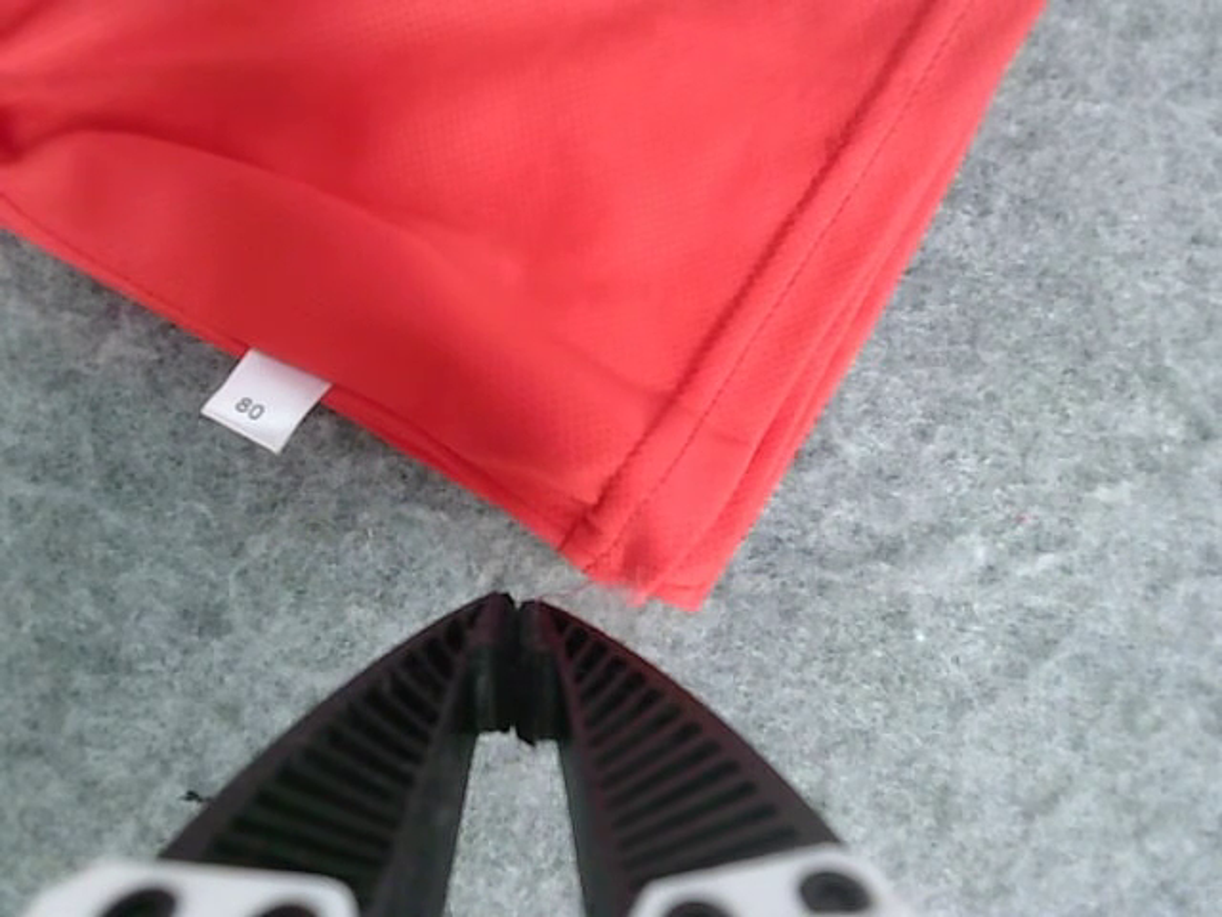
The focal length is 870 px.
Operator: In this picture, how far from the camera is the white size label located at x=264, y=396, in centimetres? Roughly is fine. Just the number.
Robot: 16
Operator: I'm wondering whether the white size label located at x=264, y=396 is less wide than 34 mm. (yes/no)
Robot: yes
